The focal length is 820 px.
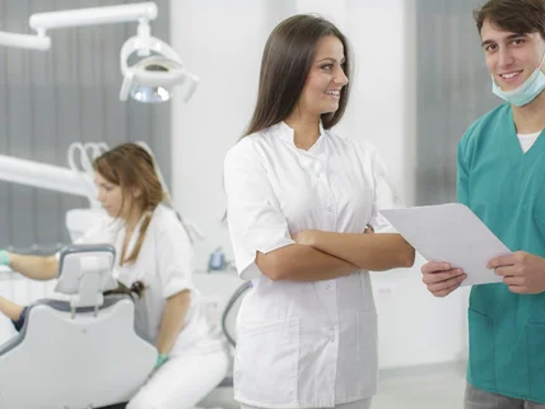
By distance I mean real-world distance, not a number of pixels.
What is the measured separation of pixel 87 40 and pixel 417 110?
1.66 metres

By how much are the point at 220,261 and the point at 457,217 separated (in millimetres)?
2444

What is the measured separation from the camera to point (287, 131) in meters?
1.61

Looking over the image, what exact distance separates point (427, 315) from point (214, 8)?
6.18ft

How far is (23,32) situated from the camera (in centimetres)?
360

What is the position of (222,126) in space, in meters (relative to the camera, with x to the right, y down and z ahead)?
(-0.24, -0.38, 3.96)

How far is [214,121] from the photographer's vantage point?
3944 mm

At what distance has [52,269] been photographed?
277 centimetres

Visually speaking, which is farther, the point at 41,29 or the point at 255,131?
the point at 41,29

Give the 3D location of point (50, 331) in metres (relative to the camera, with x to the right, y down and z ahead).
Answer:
(-0.54, 0.31, 2.01)

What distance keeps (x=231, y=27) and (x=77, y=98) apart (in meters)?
0.81

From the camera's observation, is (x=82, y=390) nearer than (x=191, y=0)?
Yes

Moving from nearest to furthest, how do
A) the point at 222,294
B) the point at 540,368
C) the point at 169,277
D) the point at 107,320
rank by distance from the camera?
the point at 540,368 → the point at 107,320 → the point at 169,277 → the point at 222,294

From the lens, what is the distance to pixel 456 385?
4.03 metres

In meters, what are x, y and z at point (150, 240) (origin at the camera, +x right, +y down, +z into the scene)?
(-0.38, 0.11, 2.58)

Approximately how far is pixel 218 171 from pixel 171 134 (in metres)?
0.29

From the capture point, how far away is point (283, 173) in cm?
157

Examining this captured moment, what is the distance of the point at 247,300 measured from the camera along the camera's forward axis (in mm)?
1599

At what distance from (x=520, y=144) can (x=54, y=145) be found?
2.59 meters

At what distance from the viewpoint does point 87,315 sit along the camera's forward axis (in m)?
2.05

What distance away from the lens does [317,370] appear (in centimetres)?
153

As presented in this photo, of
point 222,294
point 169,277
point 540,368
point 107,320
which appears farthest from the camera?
point 222,294

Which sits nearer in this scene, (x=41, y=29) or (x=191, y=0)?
(x=41, y=29)
